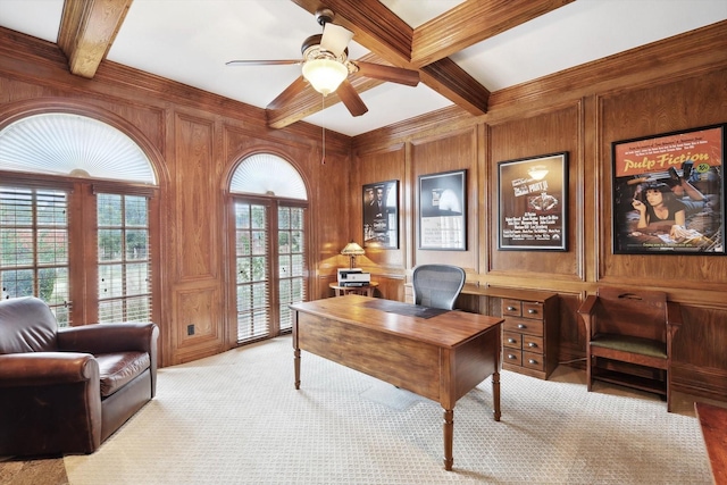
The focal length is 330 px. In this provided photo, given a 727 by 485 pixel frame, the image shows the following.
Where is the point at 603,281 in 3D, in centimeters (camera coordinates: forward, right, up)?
(309, 228, -37)

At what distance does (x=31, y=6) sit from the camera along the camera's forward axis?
227 cm

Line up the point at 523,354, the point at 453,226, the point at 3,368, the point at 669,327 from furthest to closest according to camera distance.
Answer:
the point at 453,226 > the point at 523,354 > the point at 669,327 > the point at 3,368

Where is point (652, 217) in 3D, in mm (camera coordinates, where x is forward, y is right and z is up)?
(2838, 2519, 218)

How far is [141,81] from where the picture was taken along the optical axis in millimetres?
3225

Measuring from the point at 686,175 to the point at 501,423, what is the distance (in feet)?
8.32

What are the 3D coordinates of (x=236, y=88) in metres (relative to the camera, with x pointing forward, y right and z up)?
(3.54, -1.38, 1.68)

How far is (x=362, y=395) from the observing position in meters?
2.79

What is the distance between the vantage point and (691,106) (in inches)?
106

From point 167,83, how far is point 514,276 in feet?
13.9

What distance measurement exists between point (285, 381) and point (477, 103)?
138 inches

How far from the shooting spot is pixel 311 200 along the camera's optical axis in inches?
190

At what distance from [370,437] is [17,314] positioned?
2665 mm

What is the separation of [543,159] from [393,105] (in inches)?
71.2

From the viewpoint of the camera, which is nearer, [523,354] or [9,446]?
[9,446]

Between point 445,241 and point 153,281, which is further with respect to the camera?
point 445,241

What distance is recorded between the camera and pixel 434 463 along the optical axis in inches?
77.1

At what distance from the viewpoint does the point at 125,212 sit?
3.25m

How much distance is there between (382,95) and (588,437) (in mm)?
3587

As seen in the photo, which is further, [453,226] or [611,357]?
[453,226]

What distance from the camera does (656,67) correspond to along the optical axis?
2.79 metres

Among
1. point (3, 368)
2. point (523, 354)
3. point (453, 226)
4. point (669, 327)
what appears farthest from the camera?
point (453, 226)

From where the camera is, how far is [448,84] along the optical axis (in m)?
3.08
